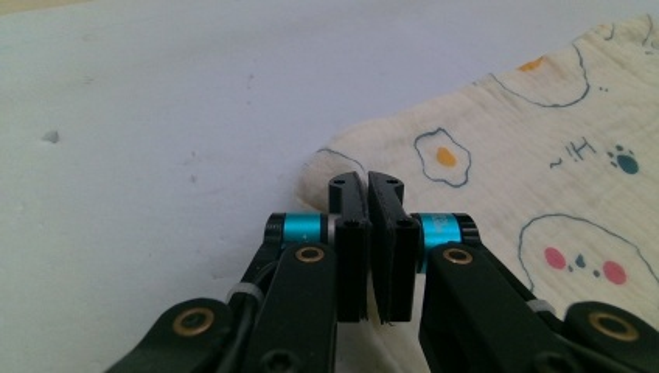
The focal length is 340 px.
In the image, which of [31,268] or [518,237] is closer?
[31,268]

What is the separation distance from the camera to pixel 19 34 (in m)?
0.162

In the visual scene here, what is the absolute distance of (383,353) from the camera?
86 millimetres

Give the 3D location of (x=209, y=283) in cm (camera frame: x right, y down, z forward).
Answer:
(-3.8, 3.2, 10.8)

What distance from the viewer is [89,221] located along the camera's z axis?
0.115 m

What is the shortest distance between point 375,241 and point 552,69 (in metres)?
0.184

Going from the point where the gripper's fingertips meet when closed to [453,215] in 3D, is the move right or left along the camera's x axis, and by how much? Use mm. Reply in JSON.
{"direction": "right", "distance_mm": 21}

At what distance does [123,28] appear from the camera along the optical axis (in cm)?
17.4

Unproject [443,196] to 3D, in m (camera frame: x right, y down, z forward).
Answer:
(0.047, 0.005, 0.138)

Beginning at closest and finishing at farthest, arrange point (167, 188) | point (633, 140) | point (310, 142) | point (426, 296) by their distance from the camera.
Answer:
1. point (426, 296)
2. point (167, 188)
3. point (310, 142)
4. point (633, 140)

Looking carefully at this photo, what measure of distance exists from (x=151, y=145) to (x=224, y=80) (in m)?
0.048

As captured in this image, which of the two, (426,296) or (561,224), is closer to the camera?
(426,296)

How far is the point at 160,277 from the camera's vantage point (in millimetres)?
107

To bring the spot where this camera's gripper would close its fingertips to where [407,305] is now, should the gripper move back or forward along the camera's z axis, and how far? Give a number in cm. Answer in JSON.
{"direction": "back", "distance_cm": 3.2}

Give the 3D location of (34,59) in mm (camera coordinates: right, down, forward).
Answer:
(-135, -58, 154)

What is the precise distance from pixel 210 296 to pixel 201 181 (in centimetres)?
4.5

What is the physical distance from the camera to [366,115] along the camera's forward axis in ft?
0.520

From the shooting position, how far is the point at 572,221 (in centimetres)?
13.9

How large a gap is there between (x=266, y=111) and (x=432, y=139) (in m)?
0.077

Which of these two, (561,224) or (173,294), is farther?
(561,224)

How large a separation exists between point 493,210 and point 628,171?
81 mm

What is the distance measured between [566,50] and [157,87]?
24.1 cm

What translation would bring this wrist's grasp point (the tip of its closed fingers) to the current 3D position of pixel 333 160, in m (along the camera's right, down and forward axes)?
(-0.009, -0.016, 0.011)

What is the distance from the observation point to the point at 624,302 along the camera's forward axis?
4.76 inches

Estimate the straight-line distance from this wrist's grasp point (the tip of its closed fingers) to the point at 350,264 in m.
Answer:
0.036

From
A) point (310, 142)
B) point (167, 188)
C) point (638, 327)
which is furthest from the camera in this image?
point (310, 142)

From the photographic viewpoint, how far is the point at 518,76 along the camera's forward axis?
19.0 centimetres
